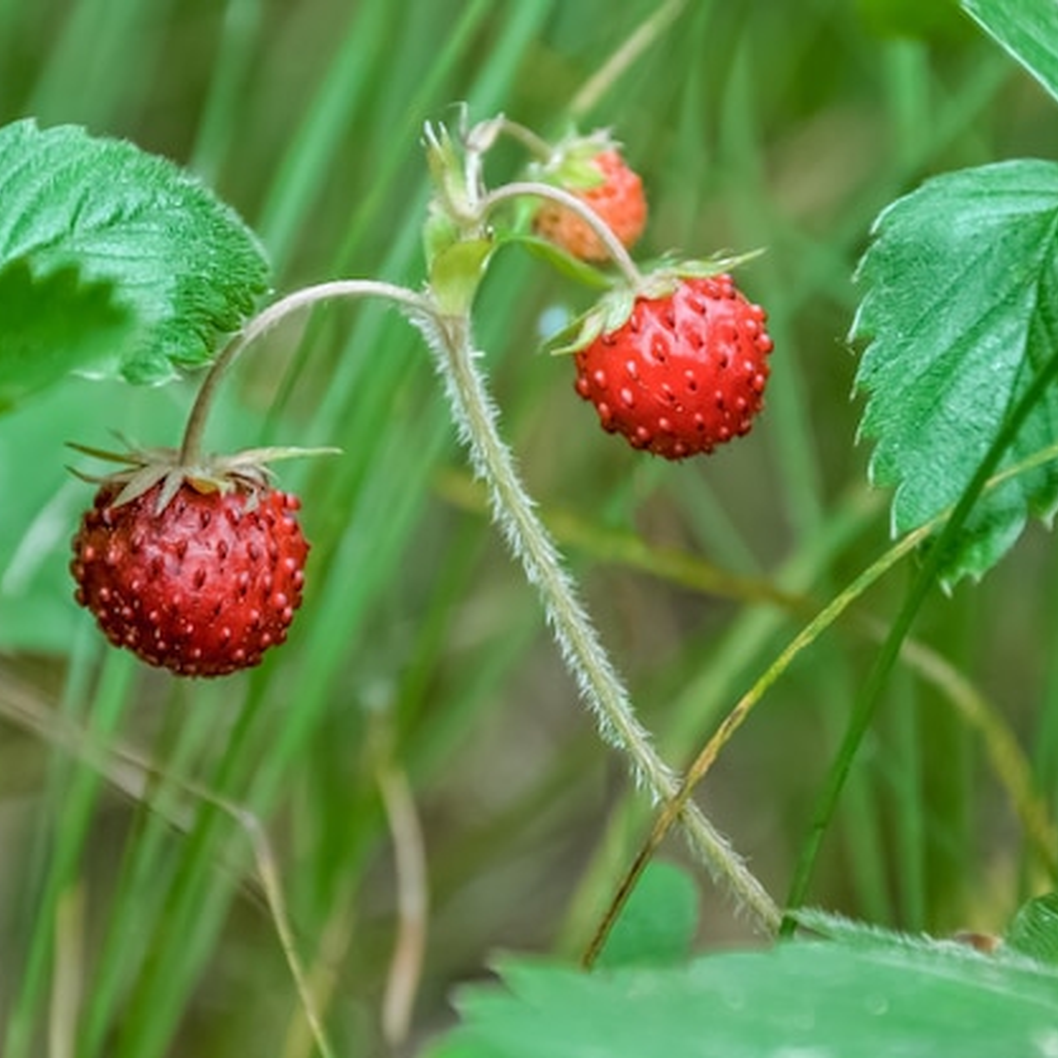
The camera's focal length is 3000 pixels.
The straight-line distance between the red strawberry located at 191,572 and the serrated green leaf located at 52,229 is 2 cm.
